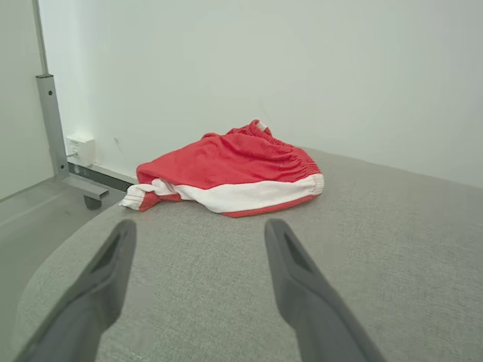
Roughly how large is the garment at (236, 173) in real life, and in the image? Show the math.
True size ≈ 22.9 cm
Endpoints: (123, 206), (307, 153)
Apparent size = √((307 − 123)² + (206 − 153)²) = 191 px
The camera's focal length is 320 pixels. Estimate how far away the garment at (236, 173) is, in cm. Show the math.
Distance from the camera = focal length × true size / apparent size = 320 × 22.9 / 191 = 38.4 cm
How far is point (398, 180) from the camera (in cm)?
44.3
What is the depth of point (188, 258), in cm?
31.0
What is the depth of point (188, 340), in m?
0.251
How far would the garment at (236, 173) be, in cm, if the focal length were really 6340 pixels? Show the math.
Distance from the camera = focal length × true size / apparent size = 6340 × 22.9 / 191 = 760.1 cm
